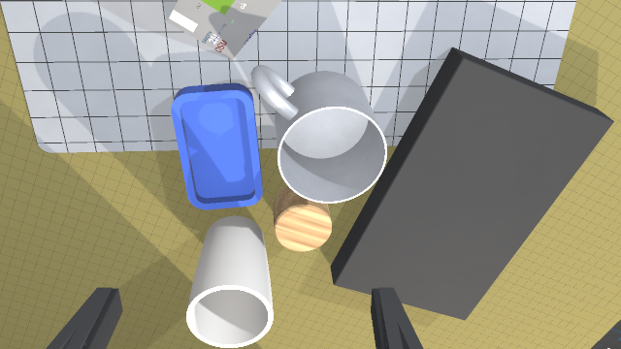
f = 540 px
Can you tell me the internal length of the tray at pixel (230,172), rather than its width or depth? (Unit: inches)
3.4 inches
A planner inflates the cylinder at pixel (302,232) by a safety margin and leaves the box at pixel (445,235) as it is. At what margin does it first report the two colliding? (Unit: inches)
1.1 inches
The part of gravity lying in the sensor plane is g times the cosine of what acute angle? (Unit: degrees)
59 deg
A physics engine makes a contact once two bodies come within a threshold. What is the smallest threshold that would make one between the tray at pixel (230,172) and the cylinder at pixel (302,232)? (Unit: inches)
0.6 inches
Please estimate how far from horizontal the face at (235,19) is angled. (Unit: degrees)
39 deg
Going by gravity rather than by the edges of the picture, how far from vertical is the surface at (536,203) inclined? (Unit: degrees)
90 deg
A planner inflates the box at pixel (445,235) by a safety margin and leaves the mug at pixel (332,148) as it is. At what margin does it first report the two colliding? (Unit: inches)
1.1 inches
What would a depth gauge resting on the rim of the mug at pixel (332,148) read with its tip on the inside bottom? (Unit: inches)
2.4 inches
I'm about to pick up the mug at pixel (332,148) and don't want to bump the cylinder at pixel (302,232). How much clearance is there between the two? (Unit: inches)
0.9 inches
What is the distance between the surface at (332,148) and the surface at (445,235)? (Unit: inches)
4.7 inches
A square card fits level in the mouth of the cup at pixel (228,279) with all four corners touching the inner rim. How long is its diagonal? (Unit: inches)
2.1 inches
